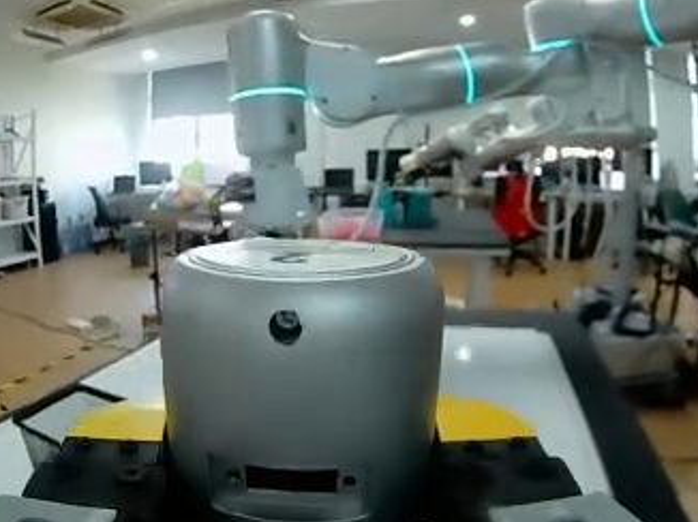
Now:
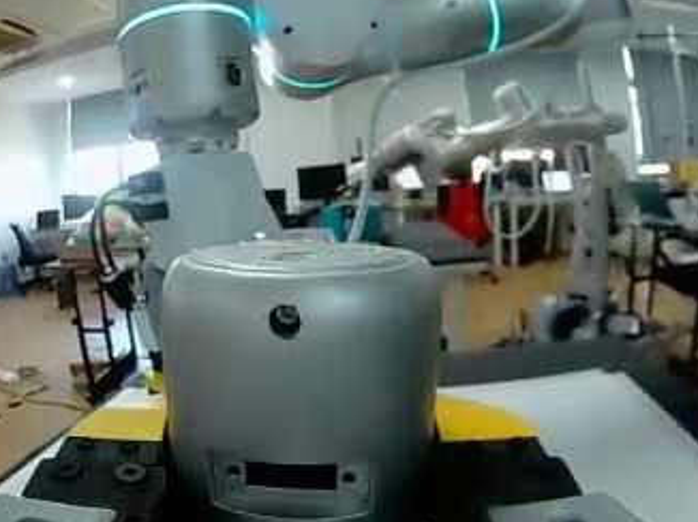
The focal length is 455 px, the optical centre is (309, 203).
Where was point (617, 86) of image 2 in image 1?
[677, 92]
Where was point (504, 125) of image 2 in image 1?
[532, 132]
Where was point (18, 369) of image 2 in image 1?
[91, 318]
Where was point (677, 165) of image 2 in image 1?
out of view
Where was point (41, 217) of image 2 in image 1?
[118, 181]
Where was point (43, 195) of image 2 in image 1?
[122, 160]
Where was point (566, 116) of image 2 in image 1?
[600, 125]
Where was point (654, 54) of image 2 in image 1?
out of view
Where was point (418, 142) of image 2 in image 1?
[462, 141]
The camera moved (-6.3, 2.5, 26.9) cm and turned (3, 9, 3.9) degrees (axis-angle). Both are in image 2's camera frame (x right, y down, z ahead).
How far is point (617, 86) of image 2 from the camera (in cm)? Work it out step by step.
Same point in image 1: (677, 92)
Lens distortion: too large to triangulate
Depth by eye ≈ 409.1 cm
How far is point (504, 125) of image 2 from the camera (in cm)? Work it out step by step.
Same point in image 1: (532, 132)
Lens distortion: too large to triangulate
Depth by eye ≈ 128.4 cm
